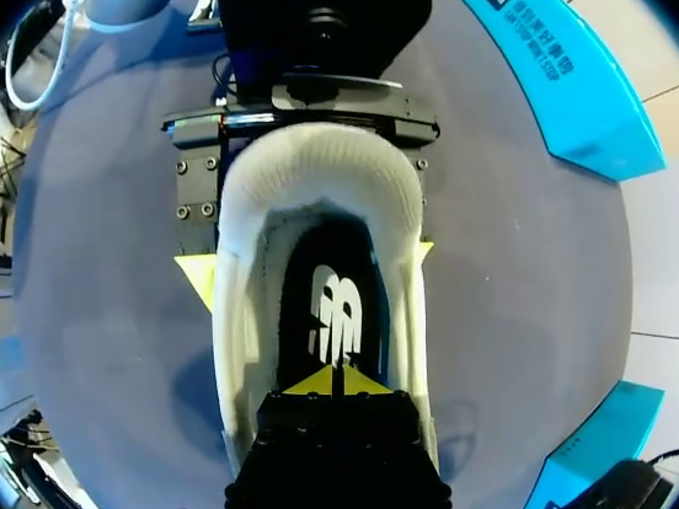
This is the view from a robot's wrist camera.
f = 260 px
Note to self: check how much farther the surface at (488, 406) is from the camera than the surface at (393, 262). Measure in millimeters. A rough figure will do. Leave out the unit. 106
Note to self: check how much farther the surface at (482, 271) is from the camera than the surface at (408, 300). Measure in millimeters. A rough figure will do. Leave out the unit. 107
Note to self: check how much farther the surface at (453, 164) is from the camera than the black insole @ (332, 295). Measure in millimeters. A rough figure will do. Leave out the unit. 67
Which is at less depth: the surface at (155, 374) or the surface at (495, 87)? surface at (155, 374)
